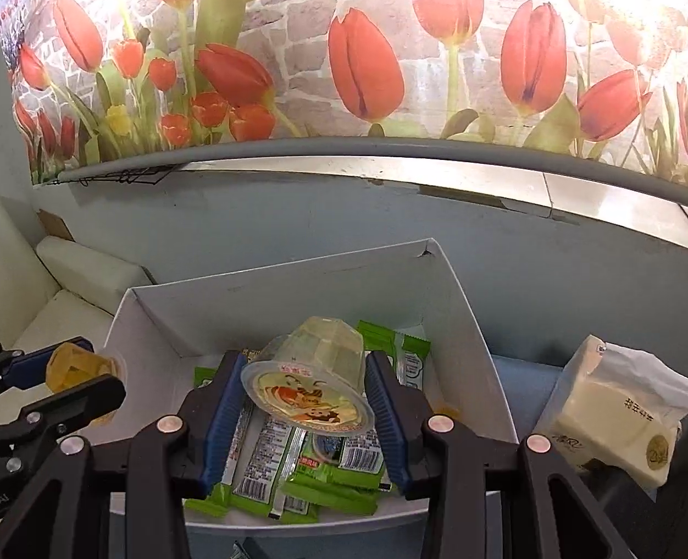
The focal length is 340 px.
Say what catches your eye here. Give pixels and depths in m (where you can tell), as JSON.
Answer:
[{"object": "pale green jelly cup", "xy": [314, 383], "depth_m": 0.098}, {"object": "white box", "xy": [468, 333], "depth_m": 0.230}, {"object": "tissue pack", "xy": [627, 416]}]

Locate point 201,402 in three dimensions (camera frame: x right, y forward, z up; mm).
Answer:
(-40, 85, -35)

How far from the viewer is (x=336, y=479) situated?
0.232 metres

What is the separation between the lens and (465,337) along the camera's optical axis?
0.778 feet

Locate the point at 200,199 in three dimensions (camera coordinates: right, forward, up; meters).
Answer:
(-0.215, 0.470, 0.122)

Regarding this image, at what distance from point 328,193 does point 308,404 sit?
31.2cm

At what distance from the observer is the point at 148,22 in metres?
0.237

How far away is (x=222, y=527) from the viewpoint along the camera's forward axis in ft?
0.444

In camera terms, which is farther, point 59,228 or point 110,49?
point 59,228

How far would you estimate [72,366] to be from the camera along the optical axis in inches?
4.78

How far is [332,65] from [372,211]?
0.171 metres

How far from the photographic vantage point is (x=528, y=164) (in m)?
0.258

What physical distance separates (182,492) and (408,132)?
0.301 meters

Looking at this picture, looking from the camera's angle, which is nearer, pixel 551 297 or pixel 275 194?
pixel 551 297

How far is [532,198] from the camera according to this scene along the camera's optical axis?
299 millimetres

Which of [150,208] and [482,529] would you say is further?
[150,208]

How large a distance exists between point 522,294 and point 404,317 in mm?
154

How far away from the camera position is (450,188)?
1.062ft
